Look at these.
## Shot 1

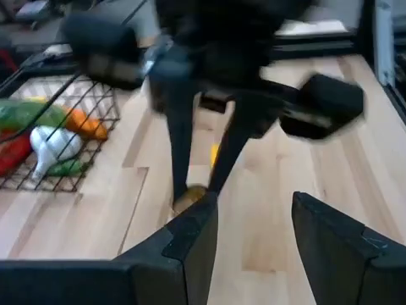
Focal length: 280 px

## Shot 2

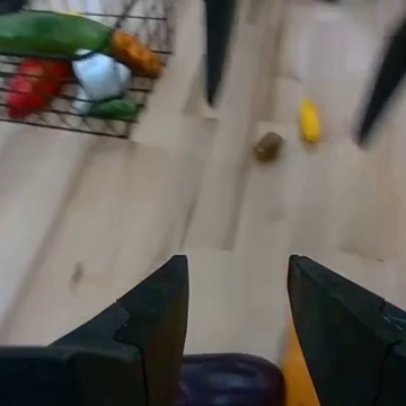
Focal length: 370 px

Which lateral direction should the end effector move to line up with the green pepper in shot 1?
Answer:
Left.
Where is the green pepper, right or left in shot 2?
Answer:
Left.
